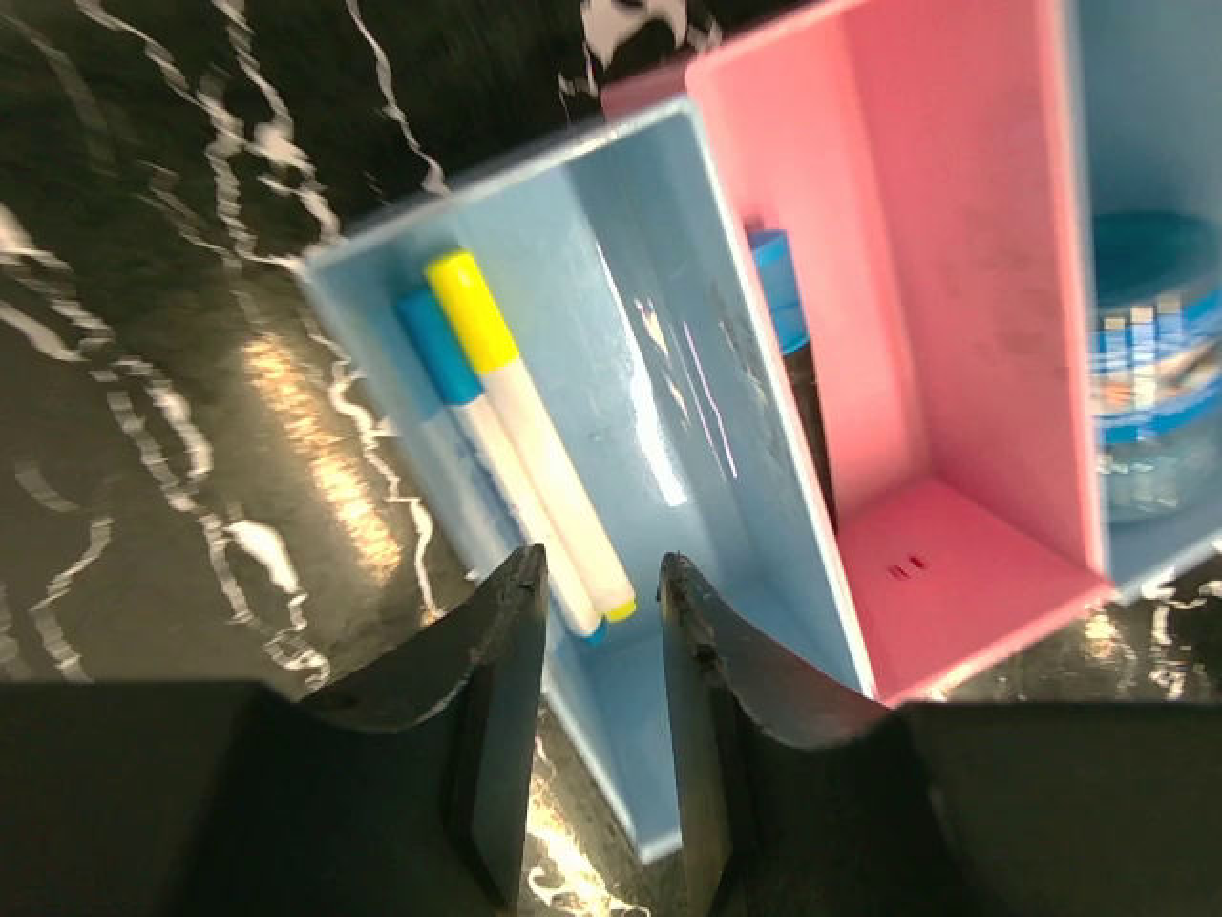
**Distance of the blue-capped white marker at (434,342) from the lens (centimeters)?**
19.1 cm

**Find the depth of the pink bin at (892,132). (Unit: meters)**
0.200 m

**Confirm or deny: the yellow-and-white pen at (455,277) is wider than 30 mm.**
No

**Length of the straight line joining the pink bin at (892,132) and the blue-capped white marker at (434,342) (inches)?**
5.3 in

